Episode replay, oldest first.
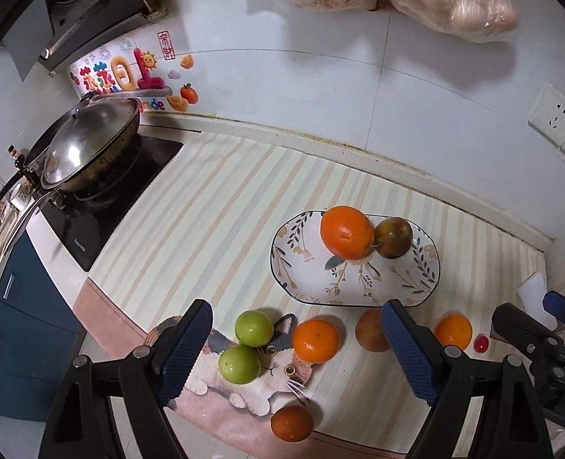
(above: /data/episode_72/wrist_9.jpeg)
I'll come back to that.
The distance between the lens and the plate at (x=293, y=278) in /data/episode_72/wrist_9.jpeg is 36.5 centimeters.
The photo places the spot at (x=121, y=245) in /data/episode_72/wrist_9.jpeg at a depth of 43.2 centimeters.
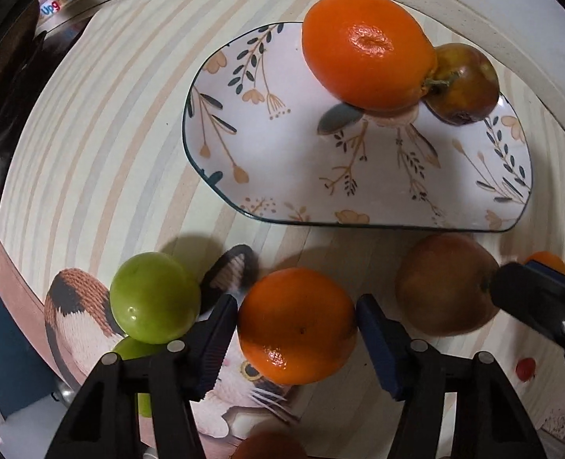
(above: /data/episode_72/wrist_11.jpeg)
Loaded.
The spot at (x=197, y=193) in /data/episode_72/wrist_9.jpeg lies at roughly 48.3 centimeters from the camera.
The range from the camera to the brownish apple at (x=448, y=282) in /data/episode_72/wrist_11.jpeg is 9.4 centimeters.
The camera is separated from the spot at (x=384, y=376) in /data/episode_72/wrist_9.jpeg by 28.3 centimeters.
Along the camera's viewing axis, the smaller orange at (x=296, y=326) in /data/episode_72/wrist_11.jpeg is 9.8 centimeters out.
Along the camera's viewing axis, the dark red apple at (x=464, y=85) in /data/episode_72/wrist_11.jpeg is 10.0 centimeters out.
